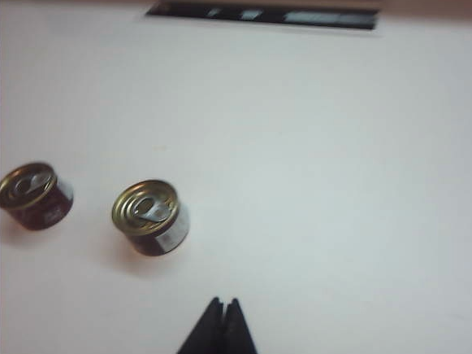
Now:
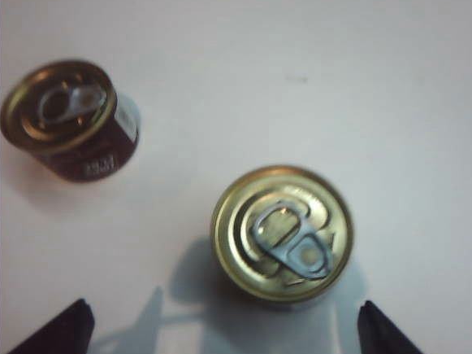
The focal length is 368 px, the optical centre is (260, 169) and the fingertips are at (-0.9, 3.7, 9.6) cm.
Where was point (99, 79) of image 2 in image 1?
[46, 168]
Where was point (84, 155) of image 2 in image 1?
[43, 207]
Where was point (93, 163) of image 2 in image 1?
[49, 212]
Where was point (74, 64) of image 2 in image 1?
[33, 164]
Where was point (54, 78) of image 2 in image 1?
[23, 173]
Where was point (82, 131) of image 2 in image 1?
[39, 194]
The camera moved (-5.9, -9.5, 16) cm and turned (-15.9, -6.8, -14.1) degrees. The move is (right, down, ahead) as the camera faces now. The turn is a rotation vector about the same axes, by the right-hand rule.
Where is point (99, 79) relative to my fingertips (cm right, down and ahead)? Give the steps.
Match in image 1: (46, 168)
Lens distortion: small
Without the rotation = (46, 168) rotated by (15.9, 6.8, 14.1) degrees = (109, 19)
Shift in y = 19 − 79 = -60 px
Pixels from centre = 19 − 169 = -150 px
Depth = (focal length × move down − pixels from centre × move ahead) / shift = (368 × (-9.5) − (-150) × 16) / (-60) = (-3496 − (-2400)) / (-60) = -1096 / (-60) = 18.3 cm
Right of the camera = (x − centre x) × depth / focal length = (99 − 260) × 18.3 / 368 = -8.0 cm
Down from the camera = (y − centre y) × depth / focal length = (79 − 169) × 18.3 / 368 = -4.5 cm
From the fingertips = (right, down, depth) − fingertips = (-8.0, -4.5, 18.3) − (-0.9, 3.7, 9.6) = (-7.1, -8.2, 8.7) cm
Between the fingers? no
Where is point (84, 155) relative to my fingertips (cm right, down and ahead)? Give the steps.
Match in image 1: (43, 207)
Lens distortion: small
Without the rotation = (43, 207) rotated by (15.9, 6.8, 14.1) degrees = (103, 58)
Shift in y = 58 − 155 = -97 px
Pixels from centre = 58 − 169 = -111 px
Depth = (focal length × move down − pixels from centre × move ahead) / shift = (368 × (-9.5) − (-111) × 16) / (-97) = (-3496 − (-1776)) / (-97) = -1720 / (-97) = 17.7 cm
Right of the camera = (x − centre x) × depth / focal length = (84 − 260) × 17.7 / 368 = -8.5 cm
Down from the camera = (y − centre y) × depth / focal length = (155 − 169) × 17.7 / 368 = -0.7 cm
From the fingertips = (right, down, depth) − fingertips = (-8.5, -0.7, 17.7) − (-0.9, 3.7, 9.6) = (-7.6, -4.4, 8.1) cm
Between the fingers? no
